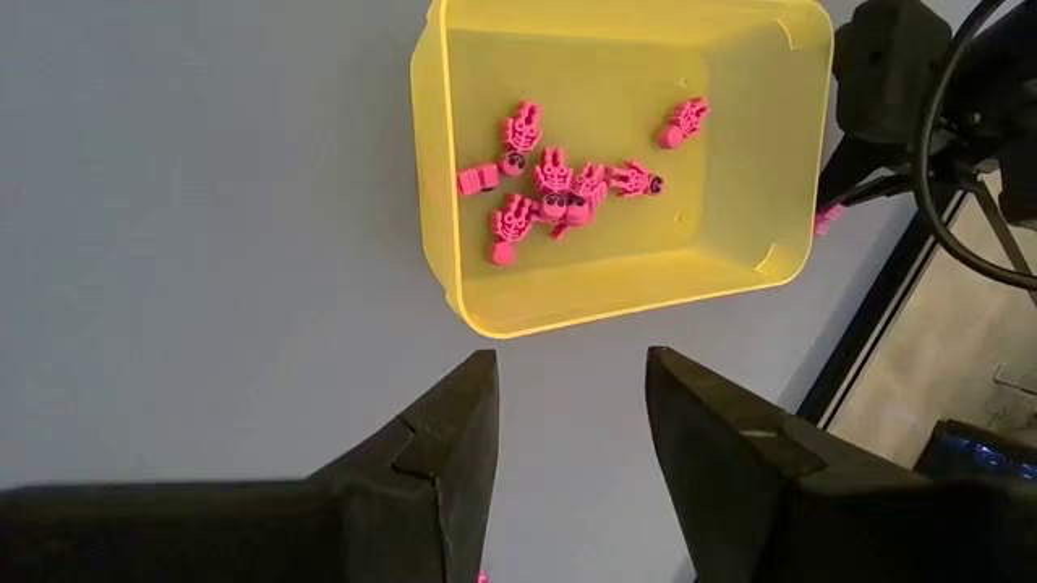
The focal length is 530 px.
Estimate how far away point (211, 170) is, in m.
0.20
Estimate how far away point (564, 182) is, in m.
0.25
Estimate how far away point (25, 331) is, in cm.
18.6
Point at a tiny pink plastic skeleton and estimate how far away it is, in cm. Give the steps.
Pixel: (512, 221)
Edge pixels: (492, 260), (524, 196)
Apparent size = sqrt((524 - 492)^2 + (260 - 196)^2) = 72 px
Real size: about 3.4 cm
Distance = focal length * real size / apparent size = 530 * 3.4 / 72 = 25.0 cm
